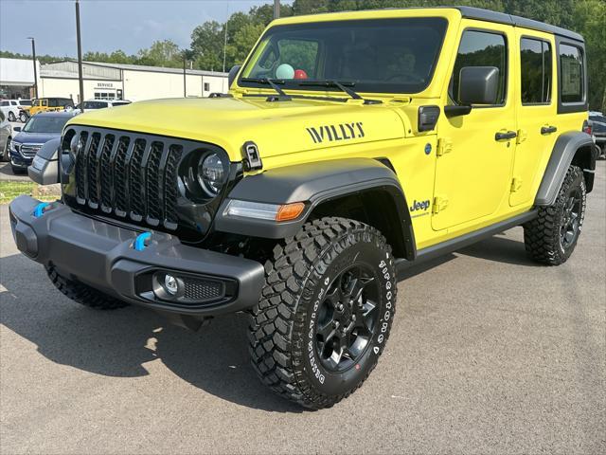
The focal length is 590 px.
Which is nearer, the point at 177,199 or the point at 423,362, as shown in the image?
the point at 177,199

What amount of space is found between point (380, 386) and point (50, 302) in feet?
8.46

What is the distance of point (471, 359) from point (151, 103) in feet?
8.06

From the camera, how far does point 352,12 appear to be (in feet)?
13.8

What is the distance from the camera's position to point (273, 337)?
2.70m

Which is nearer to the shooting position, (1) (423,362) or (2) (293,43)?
(1) (423,362)

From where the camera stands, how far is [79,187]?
3303 mm

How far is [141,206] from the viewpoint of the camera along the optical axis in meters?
2.96

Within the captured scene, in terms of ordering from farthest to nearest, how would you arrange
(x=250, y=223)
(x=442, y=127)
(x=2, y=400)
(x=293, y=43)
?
(x=293, y=43)
(x=442, y=127)
(x=2, y=400)
(x=250, y=223)

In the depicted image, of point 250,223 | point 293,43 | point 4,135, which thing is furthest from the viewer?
point 4,135

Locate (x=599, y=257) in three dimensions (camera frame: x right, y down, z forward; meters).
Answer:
(3.02, 0.30, 6.03)

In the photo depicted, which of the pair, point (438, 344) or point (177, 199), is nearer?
point (177, 199)

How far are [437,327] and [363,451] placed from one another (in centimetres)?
158

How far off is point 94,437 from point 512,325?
2820mm

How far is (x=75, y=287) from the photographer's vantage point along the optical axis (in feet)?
12.9

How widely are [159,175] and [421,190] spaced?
157 cm

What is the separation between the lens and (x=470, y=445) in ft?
8.88

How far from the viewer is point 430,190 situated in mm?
3629

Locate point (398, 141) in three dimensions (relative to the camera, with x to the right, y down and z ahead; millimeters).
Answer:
(538, -485, 3350)

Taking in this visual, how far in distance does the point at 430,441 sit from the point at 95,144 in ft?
7.48

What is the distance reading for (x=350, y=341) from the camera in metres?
3.21

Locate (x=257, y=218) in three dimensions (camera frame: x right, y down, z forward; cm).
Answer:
(-19, -4, 251)

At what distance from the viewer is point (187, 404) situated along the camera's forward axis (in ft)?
10.0
